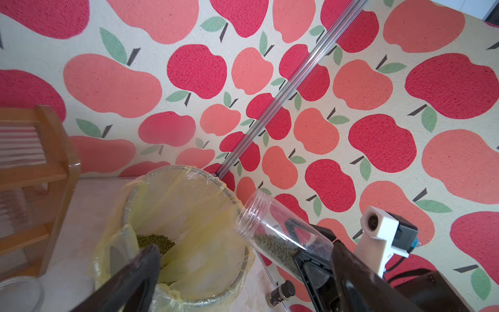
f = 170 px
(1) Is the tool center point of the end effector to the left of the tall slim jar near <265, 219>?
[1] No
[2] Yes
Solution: [2] Yes
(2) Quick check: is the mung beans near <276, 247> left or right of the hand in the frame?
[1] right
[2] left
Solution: [1] right
